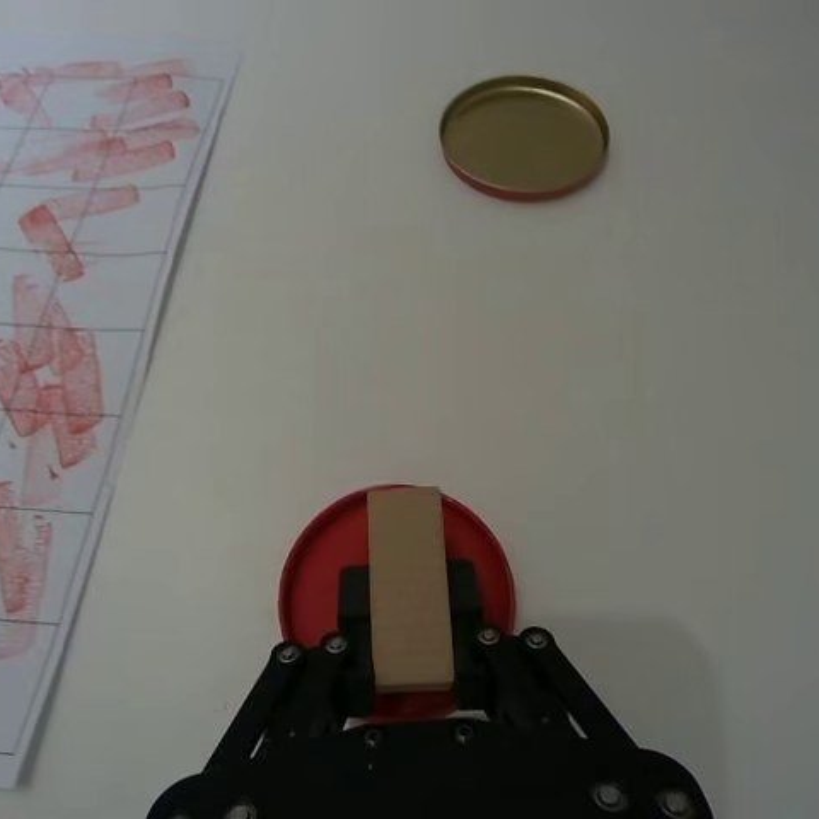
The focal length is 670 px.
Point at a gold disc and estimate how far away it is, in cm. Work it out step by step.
Location: (526, 139)
Edge pixels: (439, 138), (608, 138)
Span in the image = 608 - 439 = 169 px
Actual span ≈ 6.5 cm
Depth = focal length × actual span / span in the image = 670 × 6.5 / 169 = 25.8 cm
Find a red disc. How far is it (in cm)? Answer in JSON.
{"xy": [309, 572], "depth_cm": 18.2}
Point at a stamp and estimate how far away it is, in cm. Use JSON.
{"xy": [406, 553], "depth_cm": 15.2}
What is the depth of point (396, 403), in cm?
21.1
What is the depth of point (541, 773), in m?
0.11
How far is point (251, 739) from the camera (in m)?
0.13
